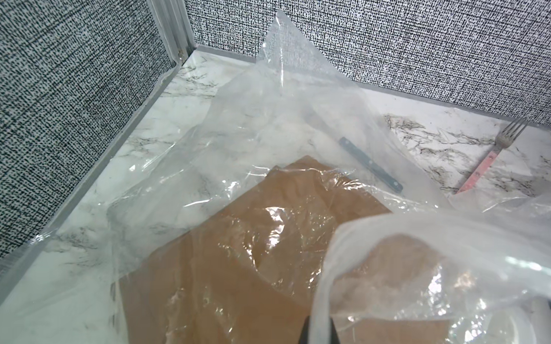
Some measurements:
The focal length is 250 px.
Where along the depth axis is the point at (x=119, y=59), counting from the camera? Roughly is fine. approx. 418 mm
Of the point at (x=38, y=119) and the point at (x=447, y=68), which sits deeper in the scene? the point at (x=447, y=68)
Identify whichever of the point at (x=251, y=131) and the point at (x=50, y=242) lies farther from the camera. the point at (x=251, y=131)
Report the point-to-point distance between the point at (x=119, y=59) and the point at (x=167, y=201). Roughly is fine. approx. 238 mm
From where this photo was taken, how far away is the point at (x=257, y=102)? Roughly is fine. approx. 408 mm
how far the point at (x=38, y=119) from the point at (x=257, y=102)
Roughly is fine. approx. 259 mm
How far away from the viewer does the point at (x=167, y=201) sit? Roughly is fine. approx. 316 mm
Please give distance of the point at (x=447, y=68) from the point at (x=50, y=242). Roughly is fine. approx. 603 mm
